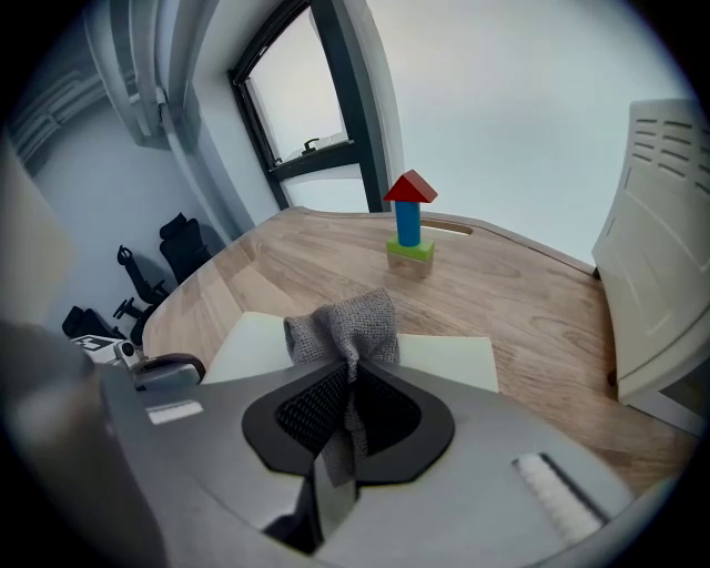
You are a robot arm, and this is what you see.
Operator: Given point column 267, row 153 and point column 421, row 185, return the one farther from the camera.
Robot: Point column 267, row 153
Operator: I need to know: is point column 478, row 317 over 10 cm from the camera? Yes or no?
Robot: Yes
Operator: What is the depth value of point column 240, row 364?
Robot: 12.2 cm
